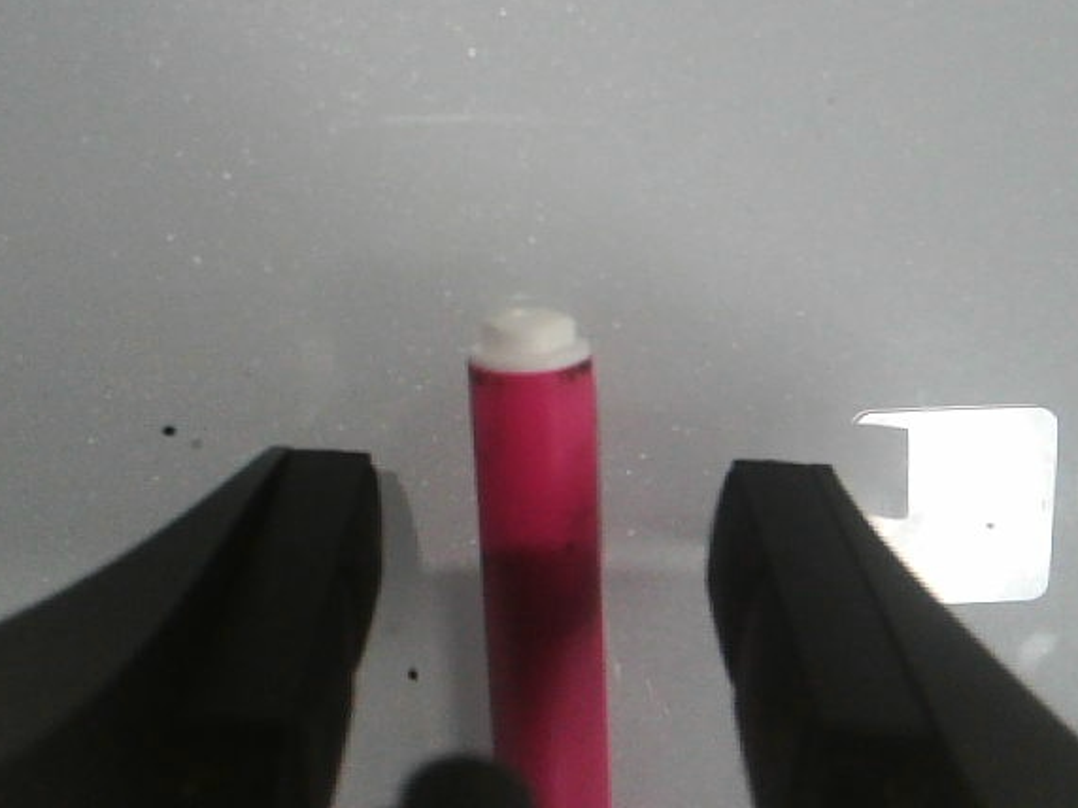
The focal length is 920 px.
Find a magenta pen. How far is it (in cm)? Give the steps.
Pixel: (527, 365)
Endpoints: (482, 562), (599, 555)
Apparent size = sqrt((599 - 482)**2 + (562 - 555)**2) = 117 px
Real size ~ 1.5 cm
Distance from the camera = focal length * real size / apparent size = 920 * 1.5 / 117 = 11.8 cm
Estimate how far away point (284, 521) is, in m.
0.098
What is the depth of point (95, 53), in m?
0.118
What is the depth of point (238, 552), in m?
0.091
